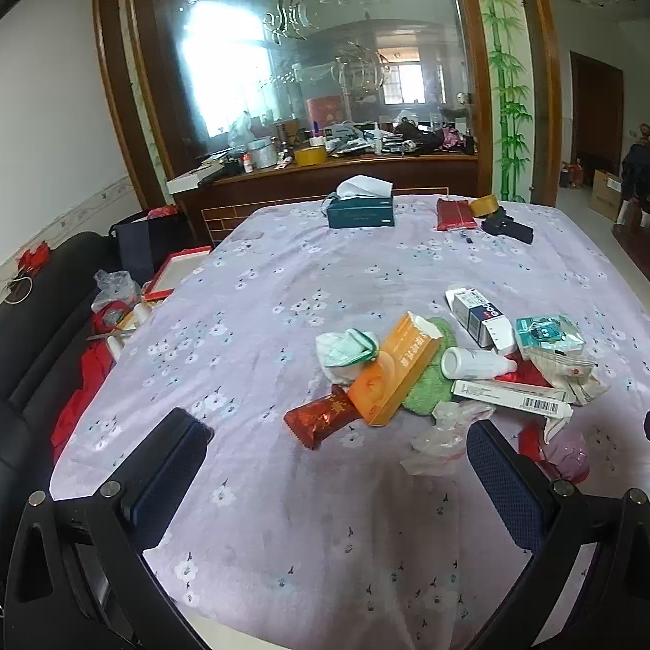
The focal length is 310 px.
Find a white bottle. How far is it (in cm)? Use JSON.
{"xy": [460, 364], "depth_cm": 26.0}
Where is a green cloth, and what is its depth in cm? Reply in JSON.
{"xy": [432, 389], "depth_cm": 27.3}
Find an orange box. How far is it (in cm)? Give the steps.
Pixel: (385, 382)
Edges: (362, 415), (427, 321)
Apparent size = sqrt((427 - 362)^2 + (415 - 321)^2) = 114 px
Physical size: about 10.5 cm
Depth = focal length * physical size / apparent size = 310 * 10.5 / 114 = 28.6 cm
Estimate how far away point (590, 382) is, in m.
0.233
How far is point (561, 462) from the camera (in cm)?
19.4
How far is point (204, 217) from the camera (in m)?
1.158
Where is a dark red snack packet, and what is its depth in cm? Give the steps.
Pixel: (324, 416)
Edges: (295, 434), (348, 398)
Apparent size = sqrt((348 - 295)^2 + (434 - 398)^2) = 64 px
Physical size: about 6.2 cm
Depth = focal length * physical size / apparent size = 310 * 6.2 / 64 = 30.0 cm
